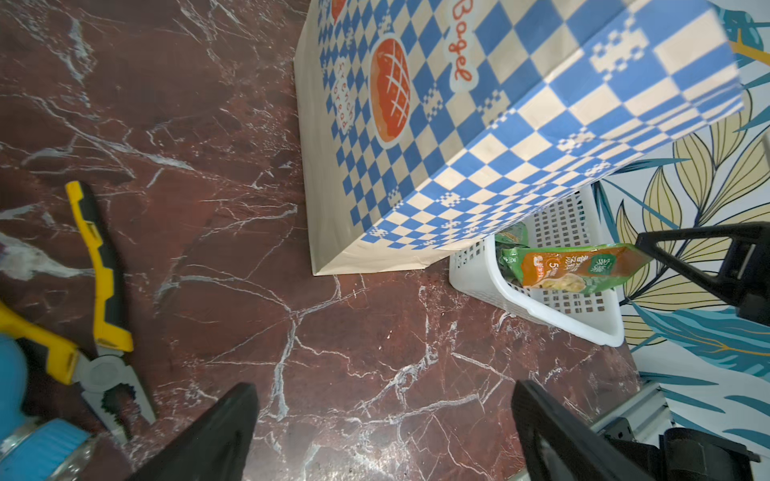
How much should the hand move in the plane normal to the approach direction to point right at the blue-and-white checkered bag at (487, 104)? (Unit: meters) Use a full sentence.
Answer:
In the end effector's frame, pointing the fingers straight at the blue-and-white checkered bag at (487, 104) calls for a shift of 0.041 m to the right and 0.085 m up.
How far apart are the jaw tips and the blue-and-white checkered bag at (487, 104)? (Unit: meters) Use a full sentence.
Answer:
Right now, the blue-and-white checkered bag is 0.109 m from the gripper tips.
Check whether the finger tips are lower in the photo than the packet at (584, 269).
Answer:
Yes.
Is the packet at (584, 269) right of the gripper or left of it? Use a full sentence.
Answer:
For alignment with the packet at (584, 269), the direction of travel is right.
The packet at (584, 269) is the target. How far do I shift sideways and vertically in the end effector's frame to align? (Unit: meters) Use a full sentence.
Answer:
To line the gripper up with the packet at (584, 269) in its own frame, it should move 0.241 m to the right and 0.089 m down.
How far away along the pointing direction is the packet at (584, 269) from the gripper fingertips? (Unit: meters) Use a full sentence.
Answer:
To be level with the packet at (584, 269), the gripper must still advance 0.213 m.
